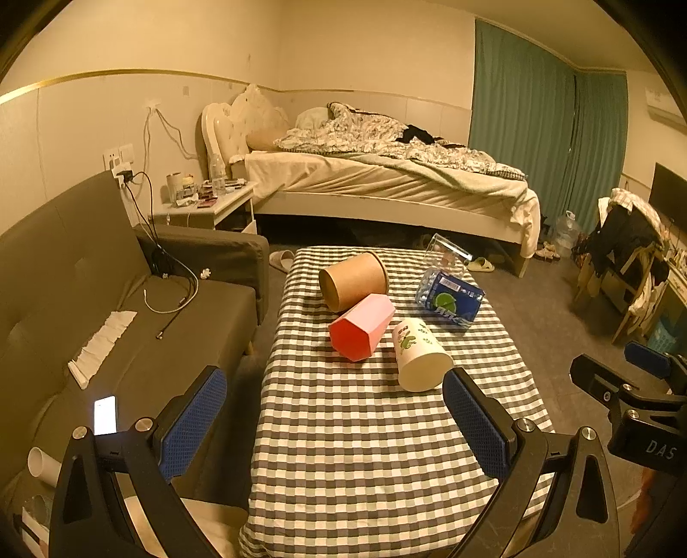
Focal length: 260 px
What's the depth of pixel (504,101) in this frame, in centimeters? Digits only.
192.3
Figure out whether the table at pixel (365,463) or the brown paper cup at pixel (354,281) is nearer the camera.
table
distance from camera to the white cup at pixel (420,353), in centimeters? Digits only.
28.5
